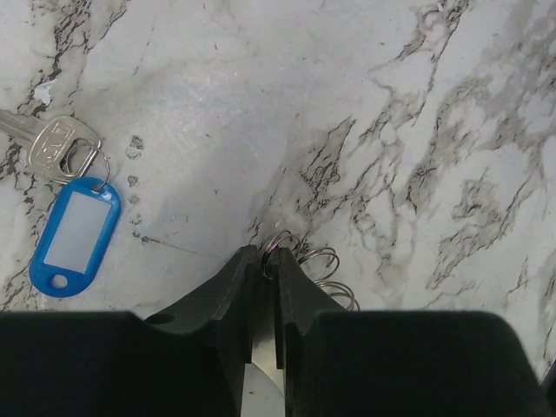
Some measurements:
Sweeping sideways from the photo's centre, which direction gets you to the edge without ever passing the small key at pixel <47, 141>, right or left?
Answer:
Right
Trimming one side off the image so that the blue tag at pixel <80, 228> is cut out, which side goes, the left or right?
Answer:
Left
If y grows downward from the top of the photo, does the small key at pixel <47, 141> have a bigger y than the blue tag at pixel <80, 228>?
Answer:
No
Compared with panning right, does panning the camera left carry less or more chance of the blue tag at pixel <80, 228> blocking the middle of the view?
Answer:
More
In top-left-origin pixel coordinates, is the y of the small key at pixel <47, 141> minus the y of the blue tag at pixel <80, 228> negative or positive?
Answer:
Negative
